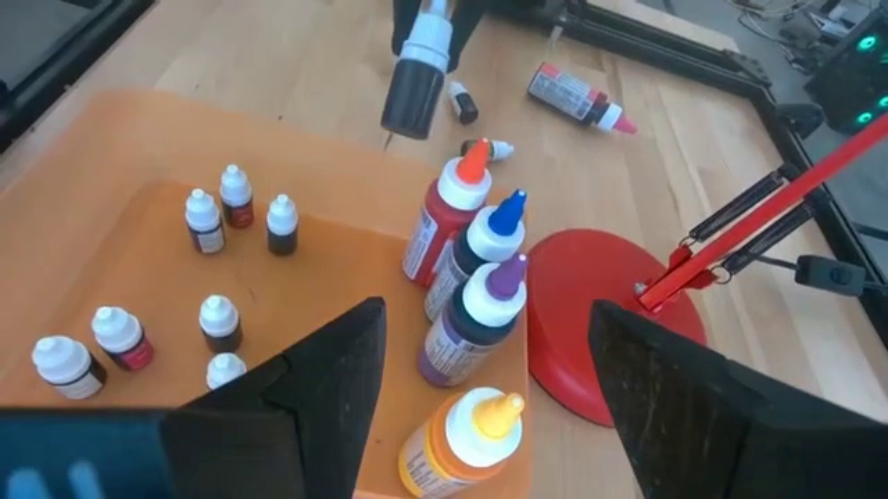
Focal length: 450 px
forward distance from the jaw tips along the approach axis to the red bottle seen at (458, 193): 14.2 centimeters
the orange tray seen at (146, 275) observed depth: 26.2 centimeters
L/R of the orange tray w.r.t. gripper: left
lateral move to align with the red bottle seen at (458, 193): left 0.2 centimeters
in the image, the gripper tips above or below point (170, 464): above
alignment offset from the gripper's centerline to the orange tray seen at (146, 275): left 18.4 centimeters / down 5.1 centimeters
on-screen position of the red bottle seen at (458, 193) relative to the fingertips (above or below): above
